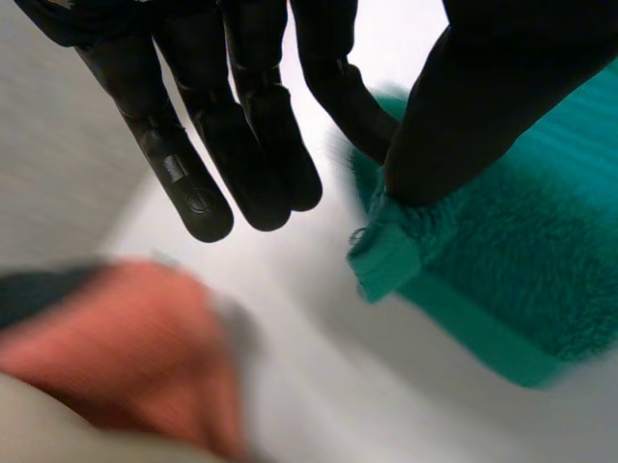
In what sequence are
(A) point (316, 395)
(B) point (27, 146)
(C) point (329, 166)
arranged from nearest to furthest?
(A) point (316, 395)
(C) point (329, 166)
(B) point (27, 146)

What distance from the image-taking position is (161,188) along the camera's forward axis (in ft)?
1.730

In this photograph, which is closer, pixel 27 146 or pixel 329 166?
pixel 329 166

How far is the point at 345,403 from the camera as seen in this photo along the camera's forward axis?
20.2 centimetres

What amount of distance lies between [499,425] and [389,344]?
62 mm

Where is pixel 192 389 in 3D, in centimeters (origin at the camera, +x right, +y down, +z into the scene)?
(-6.5, 8.6, 21.0)

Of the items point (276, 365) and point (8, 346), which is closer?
point (8, 346)

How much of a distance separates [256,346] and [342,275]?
8.0 centimetres

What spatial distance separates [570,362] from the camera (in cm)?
14.9

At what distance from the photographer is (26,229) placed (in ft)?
1.711

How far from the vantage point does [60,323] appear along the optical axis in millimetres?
187

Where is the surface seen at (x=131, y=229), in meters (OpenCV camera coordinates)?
(-0.253, -0.008, 0.537)

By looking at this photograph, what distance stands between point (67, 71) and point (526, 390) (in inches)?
23.46

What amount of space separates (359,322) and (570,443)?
10.7 centimetres

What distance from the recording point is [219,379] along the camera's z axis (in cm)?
21.6

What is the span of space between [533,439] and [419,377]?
0.168ft

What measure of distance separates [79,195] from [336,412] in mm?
512

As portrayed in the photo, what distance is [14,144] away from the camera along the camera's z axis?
0.484 metres

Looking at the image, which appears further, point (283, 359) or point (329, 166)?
point (329, 166)

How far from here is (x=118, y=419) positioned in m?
0.191

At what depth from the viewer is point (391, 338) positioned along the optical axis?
201 millimetres

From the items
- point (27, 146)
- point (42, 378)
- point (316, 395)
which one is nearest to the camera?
point (42, 378)

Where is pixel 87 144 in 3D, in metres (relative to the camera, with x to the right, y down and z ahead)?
(-0.313, -0.128, 0.530)
